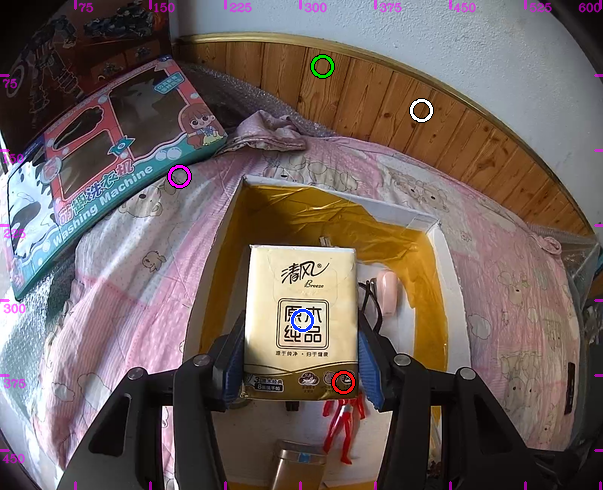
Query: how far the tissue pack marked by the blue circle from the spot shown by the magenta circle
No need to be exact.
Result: 0.33 meters
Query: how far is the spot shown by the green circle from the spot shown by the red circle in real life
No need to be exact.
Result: 0.53 meters
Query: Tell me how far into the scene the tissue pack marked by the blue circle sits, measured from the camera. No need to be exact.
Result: 0.10 meters
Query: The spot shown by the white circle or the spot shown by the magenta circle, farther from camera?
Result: the spot shown by the white circle
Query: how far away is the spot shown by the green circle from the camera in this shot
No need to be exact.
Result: 0.37 meters
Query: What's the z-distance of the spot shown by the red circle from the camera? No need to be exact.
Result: 0.09 meters
